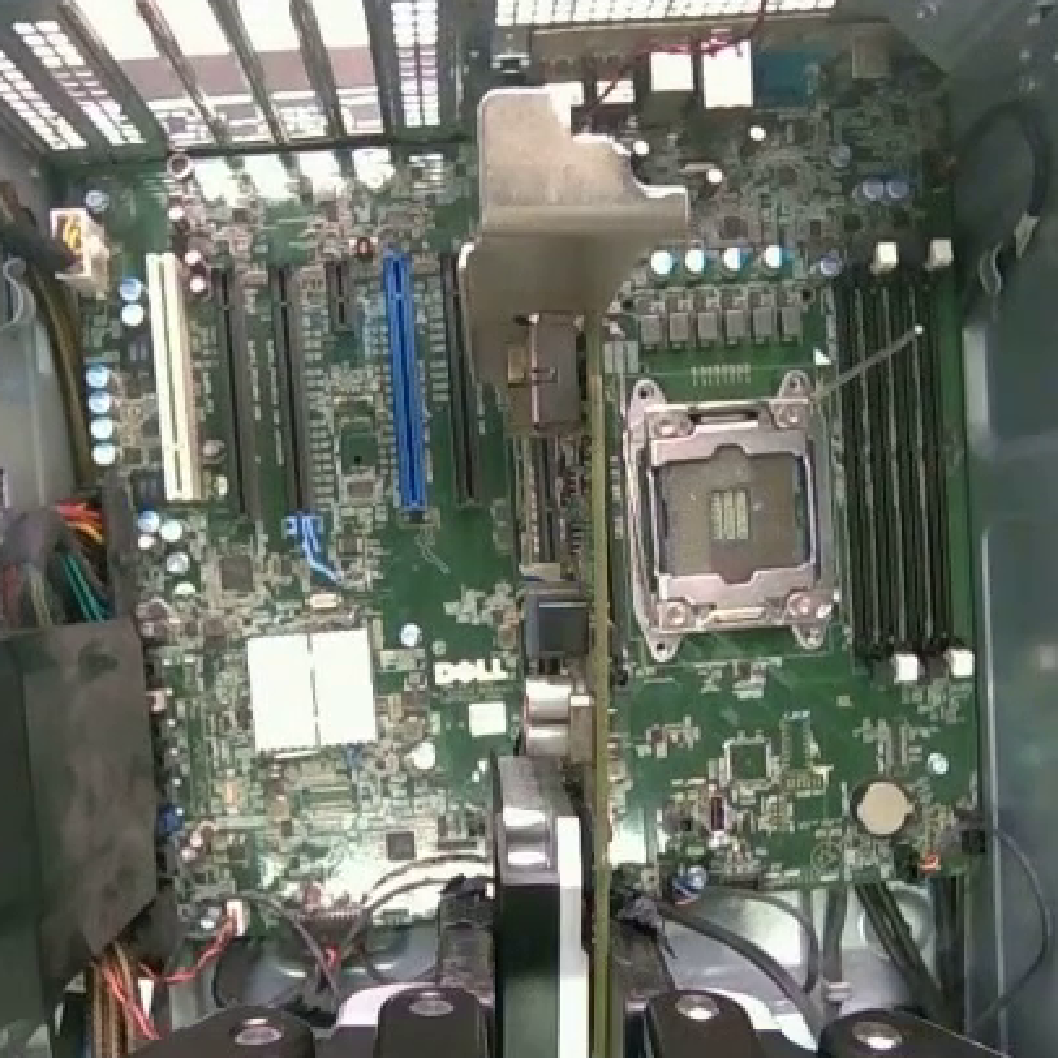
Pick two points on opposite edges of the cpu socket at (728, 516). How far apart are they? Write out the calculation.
Actual span ≈ 8.4 cm
Edges: (723, 403), (735, 630)
Span in the image = √((735 - 723)² + (630 - 403)²) = 227 px
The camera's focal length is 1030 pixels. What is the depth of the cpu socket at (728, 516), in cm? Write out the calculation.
Depth = focal length × actual span / span in the image = 1030 × 8.4 / 227 = 38.1 cm
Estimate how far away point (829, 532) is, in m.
0.383
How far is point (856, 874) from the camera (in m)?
0.394
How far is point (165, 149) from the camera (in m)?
0.366
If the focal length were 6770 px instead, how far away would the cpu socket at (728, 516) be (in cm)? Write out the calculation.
Depth = focal length × actual span / span in the image = 6770 × 8.4 / 227 = 250.5 cm
